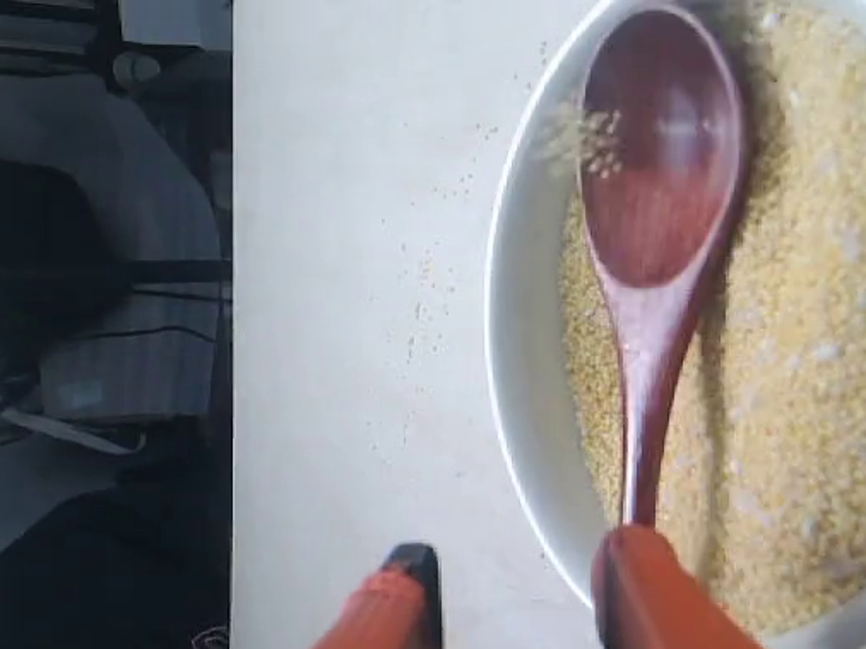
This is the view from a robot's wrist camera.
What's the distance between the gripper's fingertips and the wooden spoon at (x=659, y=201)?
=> 8.2 cm
